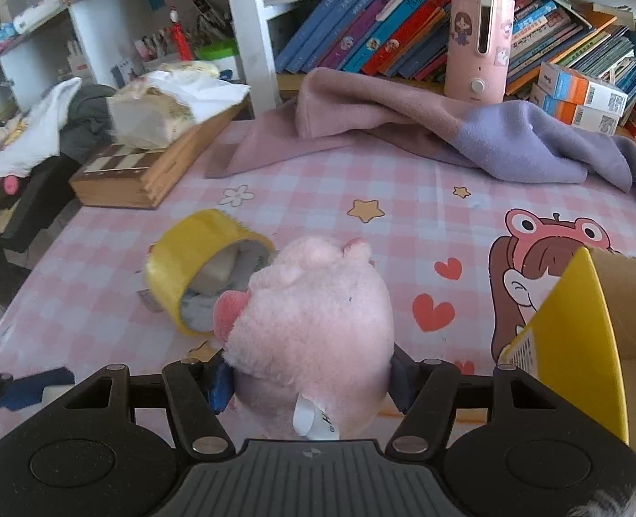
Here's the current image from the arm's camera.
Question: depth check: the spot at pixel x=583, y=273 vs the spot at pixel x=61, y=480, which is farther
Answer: spot at pixel x=583, y=273

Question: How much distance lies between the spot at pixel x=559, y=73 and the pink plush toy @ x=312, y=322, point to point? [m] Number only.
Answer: 0.464

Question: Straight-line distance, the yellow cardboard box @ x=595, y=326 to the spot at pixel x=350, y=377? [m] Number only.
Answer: 0.113

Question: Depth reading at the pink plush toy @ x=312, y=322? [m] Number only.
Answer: 0.100

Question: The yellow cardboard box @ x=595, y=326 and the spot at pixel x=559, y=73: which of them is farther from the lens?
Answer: spot at pixel x=559, y=73

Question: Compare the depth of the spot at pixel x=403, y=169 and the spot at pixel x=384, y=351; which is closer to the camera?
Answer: spot at pixel x=384, y=351

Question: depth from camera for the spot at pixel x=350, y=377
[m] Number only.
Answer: 0.099

